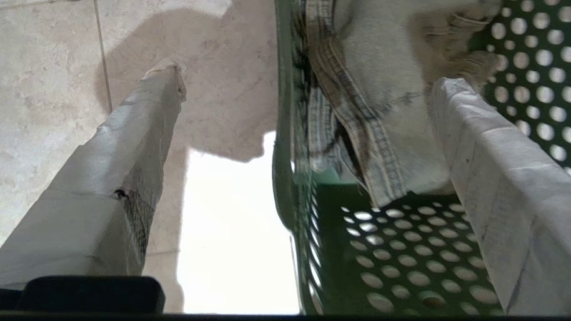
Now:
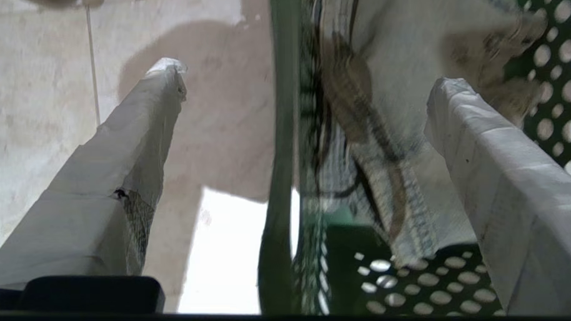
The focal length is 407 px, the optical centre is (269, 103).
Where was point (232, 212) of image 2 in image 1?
[232, 177]
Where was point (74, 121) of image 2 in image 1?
[87, 101]
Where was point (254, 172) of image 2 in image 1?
[251, 141]
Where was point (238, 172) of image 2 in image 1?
[236, 142]
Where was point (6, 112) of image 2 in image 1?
[24, 95]
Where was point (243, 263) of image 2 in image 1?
[244, 221]
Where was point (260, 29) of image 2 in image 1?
[252, 13]
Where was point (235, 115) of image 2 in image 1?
[233, 91]
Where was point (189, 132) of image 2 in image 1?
[192, 108]
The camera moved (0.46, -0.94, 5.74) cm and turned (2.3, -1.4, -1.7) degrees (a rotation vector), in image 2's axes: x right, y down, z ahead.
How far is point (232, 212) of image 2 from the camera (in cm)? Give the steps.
Match in image 1: (232, 177)
Lens distortion: small
Without the rotation = (232, 177) rotated by (-2.3, 1.4, 1.7) degrees = (239, 193)
Parallax in y = 193 - 212 = -19 px
Pixels from centre = 193 - 103 = 90 px
Depth = (focal length · move down - pixels from centre · move ahead) / parallax = (407 · (-0.94) - 90 · 5.74) / (-19) = (-382.58 - 516.6) / (-19) = -899.18 / (-19) = 47.3 cm
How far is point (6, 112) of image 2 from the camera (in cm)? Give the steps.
Match in image 1: (24, 95)
Lens distortion: small
Without the rotation = (24, 95) rotated by (-2.3, 1.4, 1.7) degrees = (38, 104)
Parallax in x = 38 - 6 = 32 px
Pixels from centre = 38 - 269 = -231 px
Depth = (focal length · move right - pixels from centre · move ahead) / parallax = (407 · 0.46 - (-231) · 5.74) / 32 = (187.22 - (-1325.94)) / 32 = 1513.16 / 32 = 47.3 cm
